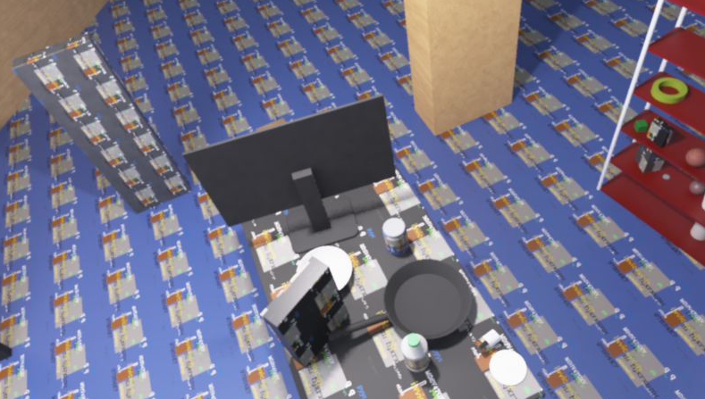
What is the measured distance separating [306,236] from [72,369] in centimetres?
137.1

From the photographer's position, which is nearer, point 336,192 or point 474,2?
point 336,192

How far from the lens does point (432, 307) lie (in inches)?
56.30

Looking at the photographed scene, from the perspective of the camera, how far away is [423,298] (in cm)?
145.1

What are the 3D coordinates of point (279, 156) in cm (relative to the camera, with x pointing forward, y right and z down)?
(138.9, -19.7, -11.6)

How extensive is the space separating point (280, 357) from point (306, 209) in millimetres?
862

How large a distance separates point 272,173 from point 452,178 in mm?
1307

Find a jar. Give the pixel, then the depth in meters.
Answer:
[396,236], 1.475 meters

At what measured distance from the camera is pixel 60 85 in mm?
2095

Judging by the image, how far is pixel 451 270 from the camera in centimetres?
145.4

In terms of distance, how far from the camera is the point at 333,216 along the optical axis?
167.1 cm

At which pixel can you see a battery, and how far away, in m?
(487, 342), 1.317 m

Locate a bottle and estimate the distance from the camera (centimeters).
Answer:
[415, 353], 125.5 centimeters

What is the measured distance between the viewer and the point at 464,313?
1.38 m

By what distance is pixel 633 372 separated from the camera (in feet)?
6.08

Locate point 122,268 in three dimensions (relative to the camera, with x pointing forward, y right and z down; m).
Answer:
(2.538, -1.123, 0.337)

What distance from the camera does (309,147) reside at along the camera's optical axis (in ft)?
4.56

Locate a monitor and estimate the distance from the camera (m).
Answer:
(300, 170), 1.448 m

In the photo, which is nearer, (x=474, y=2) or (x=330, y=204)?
(x=330, y=204)

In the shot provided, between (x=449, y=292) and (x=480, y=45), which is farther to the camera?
(x=480, y=45)

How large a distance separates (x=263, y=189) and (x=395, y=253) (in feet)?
1.43
